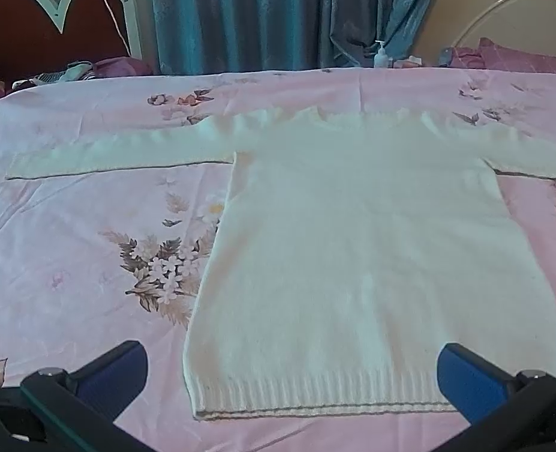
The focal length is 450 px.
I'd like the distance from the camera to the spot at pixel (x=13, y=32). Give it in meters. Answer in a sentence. Along the camera's viewing axis, the spot at pixel (x=13, y=32) is 1.780 m out.
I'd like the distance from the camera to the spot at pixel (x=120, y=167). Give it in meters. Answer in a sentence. Along the camera's viewing axis, the spot at pixel (x=120, y=167) is 0.644 m out.
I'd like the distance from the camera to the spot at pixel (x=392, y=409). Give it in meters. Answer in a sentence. Along the camera's viewing axis, the spot at pixel (x=392, y=409) is 0.325 m out.
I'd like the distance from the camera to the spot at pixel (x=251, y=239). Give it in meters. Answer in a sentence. Along the camera's viewing axis, the spot at pixel (x=251, y=239) is 0.497 m out.
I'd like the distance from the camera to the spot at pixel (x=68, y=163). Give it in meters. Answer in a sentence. Along the camera's viewing axis, the spot at pixel (x=68, y=163) is 0.657 m out.
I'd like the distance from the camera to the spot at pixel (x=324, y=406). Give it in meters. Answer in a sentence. Along the camera's viewing axis, the spot at pixel (x=324, y=406) is 0.334 m out.
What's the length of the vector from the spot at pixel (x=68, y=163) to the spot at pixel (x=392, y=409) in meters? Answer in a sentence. The direct distance between the spot at pixel (x=68, y=163) and the spot at pixel (x=392, y=409) works out to 0.597 m.
